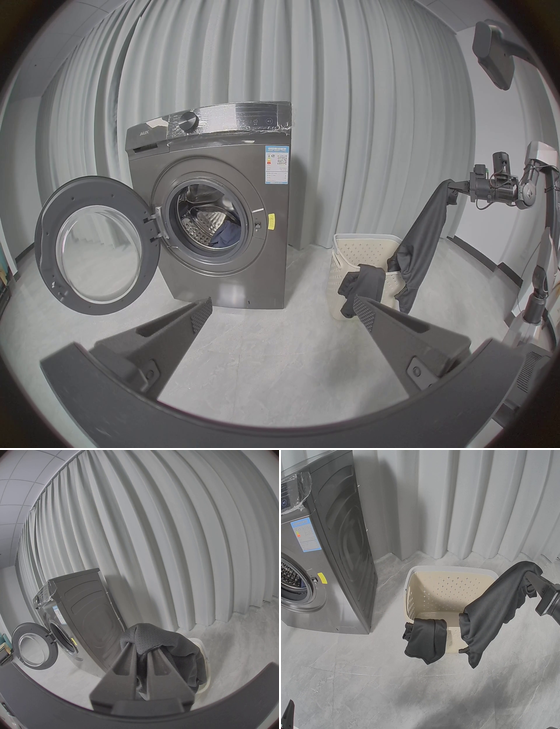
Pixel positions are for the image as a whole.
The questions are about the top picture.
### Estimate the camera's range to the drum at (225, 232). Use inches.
27.4 in.

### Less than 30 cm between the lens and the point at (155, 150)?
No.

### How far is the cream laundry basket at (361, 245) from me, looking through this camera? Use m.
0.715 m.

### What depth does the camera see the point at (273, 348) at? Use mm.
512 mm.

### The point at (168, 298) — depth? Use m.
0.678 m.

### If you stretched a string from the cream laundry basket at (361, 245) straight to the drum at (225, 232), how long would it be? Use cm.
68.1 cm.

